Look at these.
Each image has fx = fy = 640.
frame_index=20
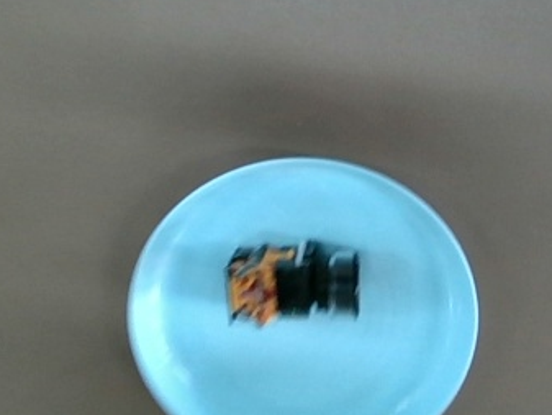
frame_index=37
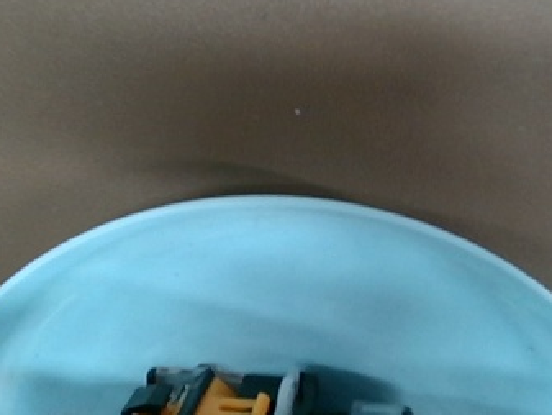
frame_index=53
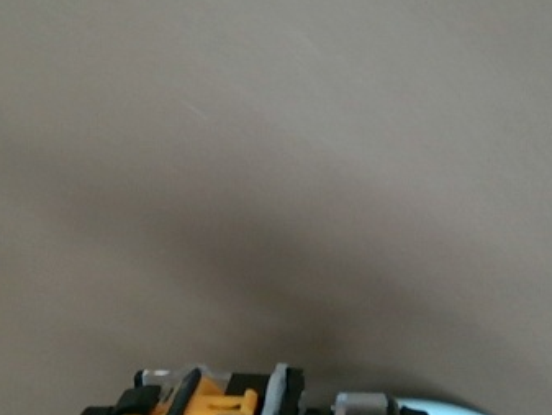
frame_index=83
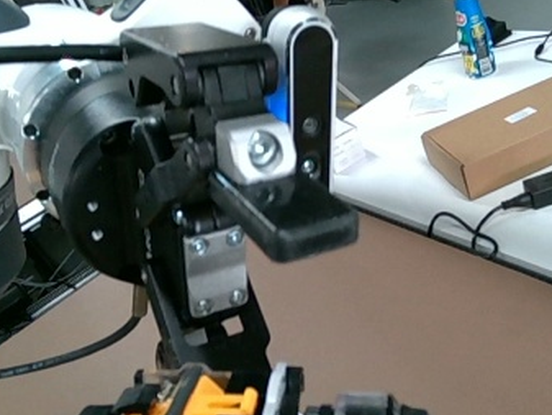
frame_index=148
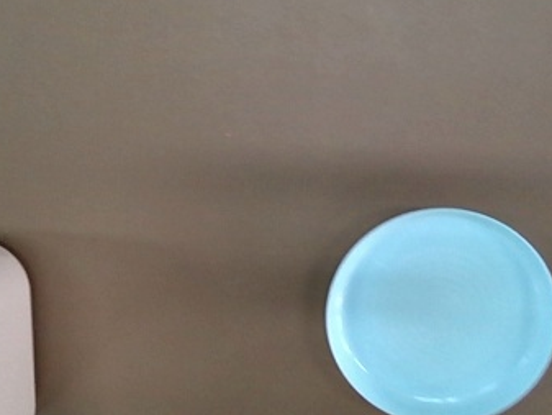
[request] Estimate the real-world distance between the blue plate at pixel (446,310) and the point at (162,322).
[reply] Close to 24.1 cm.
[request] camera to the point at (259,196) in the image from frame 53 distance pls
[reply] The camera is 26.6 cm from the point at (259,196) in the image from frame 53.
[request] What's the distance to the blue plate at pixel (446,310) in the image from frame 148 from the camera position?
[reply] Maybe 51.2 cm.
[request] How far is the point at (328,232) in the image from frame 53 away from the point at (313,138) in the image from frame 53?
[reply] It comes to 3.9 cm.
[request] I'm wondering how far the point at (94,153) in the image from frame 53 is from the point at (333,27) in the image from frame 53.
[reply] Straight line: 11.3 cm.
